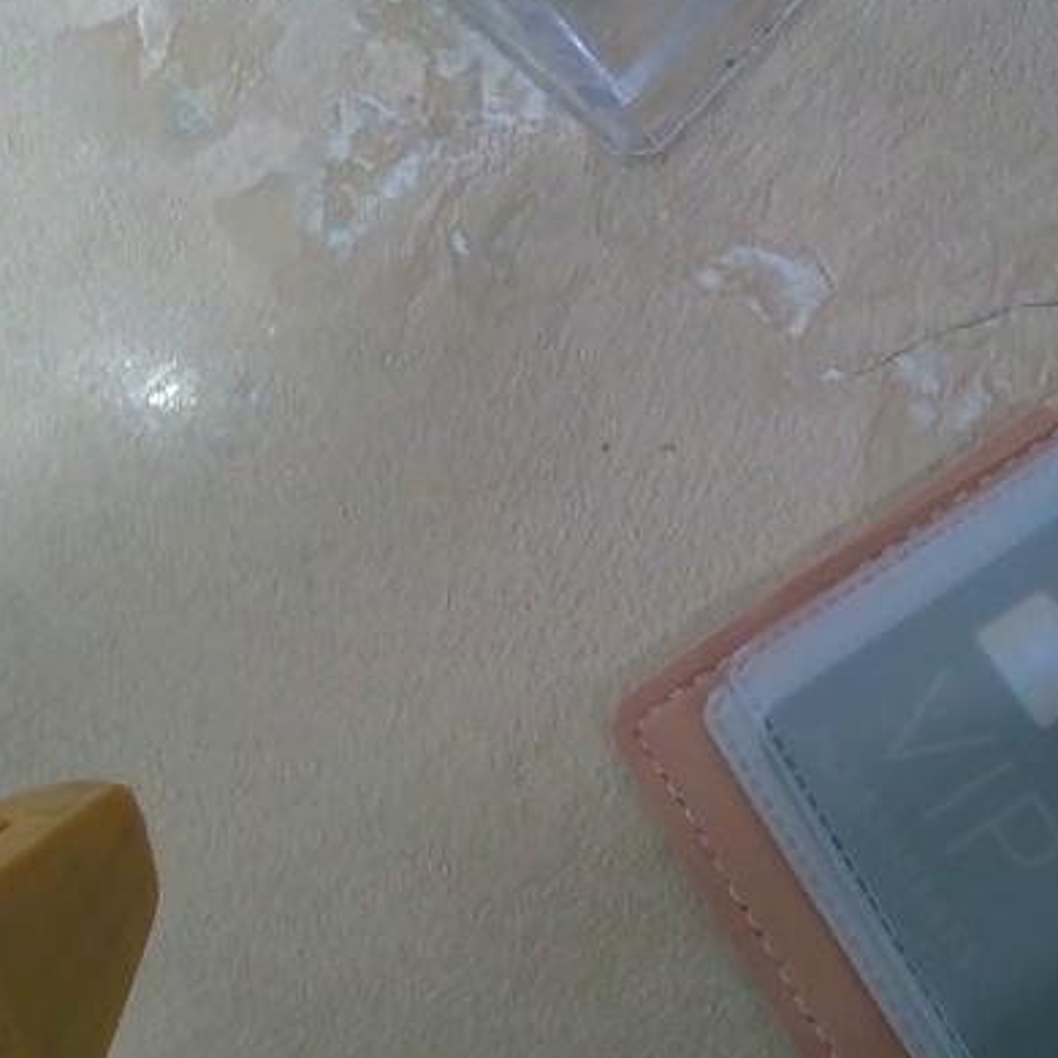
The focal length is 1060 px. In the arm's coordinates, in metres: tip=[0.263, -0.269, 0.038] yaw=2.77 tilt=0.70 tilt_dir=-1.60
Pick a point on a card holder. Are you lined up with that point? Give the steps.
Card holder: pixel (709, 736)
Spot straight below the gripper: (719, 782)
Error right in the picture ~ -0.001 m
Error up in the picture ~ 0.005 m
Picture right, in the arm's axes = (cos(yaw), sin(yaw)) = (cos(2.77), sin(2.77)) = (-0.932, 0.363)
Picture up, in the arm's axes = (-sin(yaw), cos(yaw)) = (-0.363, -0.932)
Move = error right * picture right + error up * picture up = -0.001 * (-0.932, 0.363) + 0.005 * (-0.363, -0.932) = (-0.001, -0.005) m
New position = tip + move = (0.263, -0.269) + (-0.001, -0.005) = (0.262, -0.274) m
Length of the move = sqrt((-0.001)**2 + (-0.005)**2) = 0.005 m
Lined up (within 0.02 m)? 0.005 < 0.02, so yes
